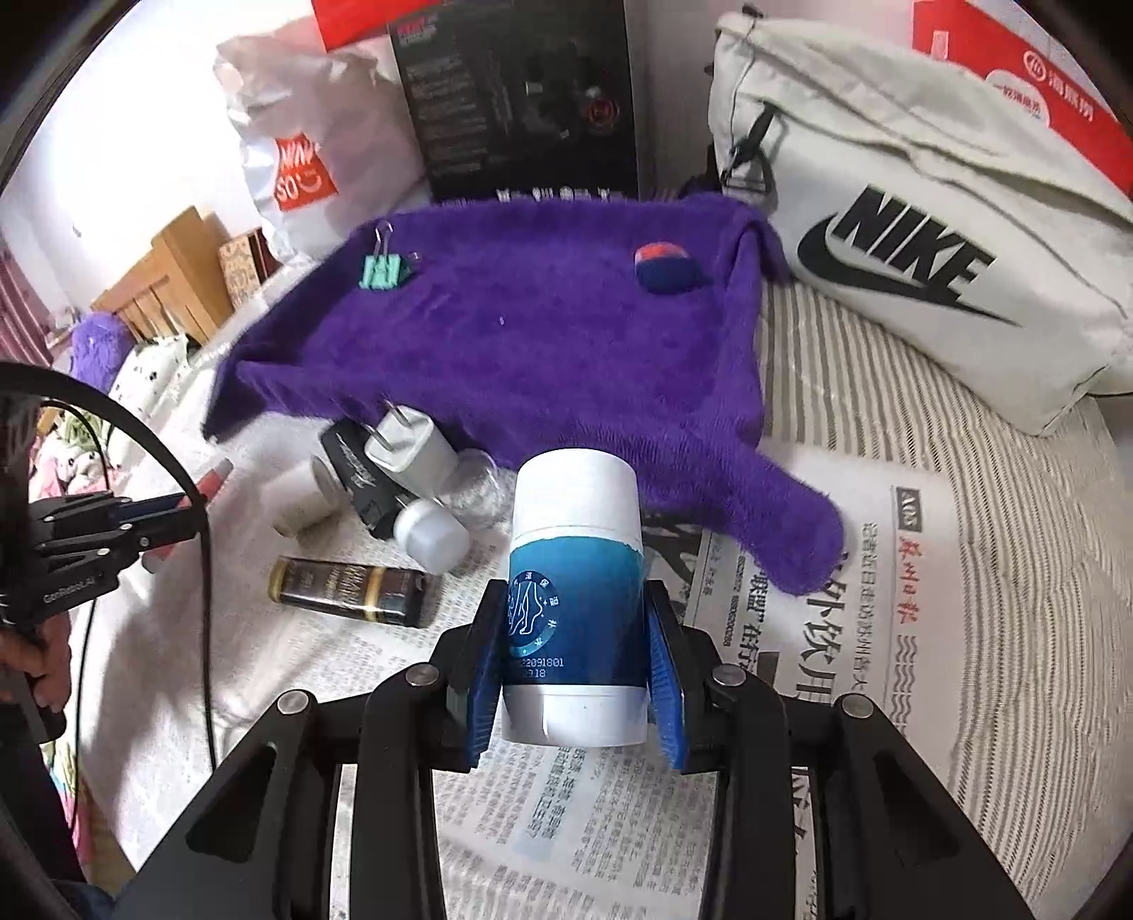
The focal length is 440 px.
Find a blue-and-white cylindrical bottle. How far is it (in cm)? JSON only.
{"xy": [576, 588], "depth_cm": 9.4}
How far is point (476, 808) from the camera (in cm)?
11.1
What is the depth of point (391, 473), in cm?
16.6
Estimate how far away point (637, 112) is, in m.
0.255
